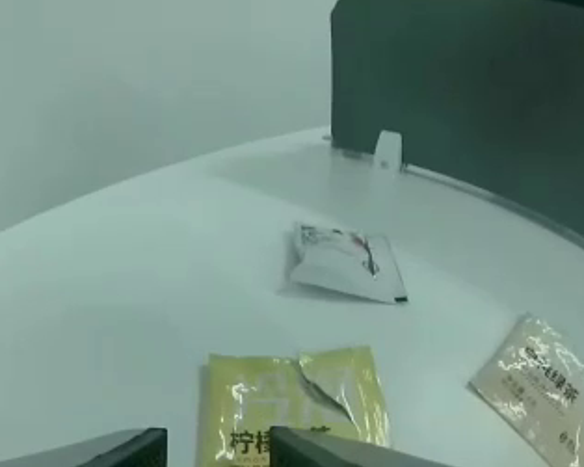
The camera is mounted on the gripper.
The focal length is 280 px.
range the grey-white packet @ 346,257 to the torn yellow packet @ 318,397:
11.8 cm
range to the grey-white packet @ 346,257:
22.9 cm
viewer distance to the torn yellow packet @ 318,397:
13.4 cm
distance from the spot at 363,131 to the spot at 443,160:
13.2 cm
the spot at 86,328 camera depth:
16.1 cm
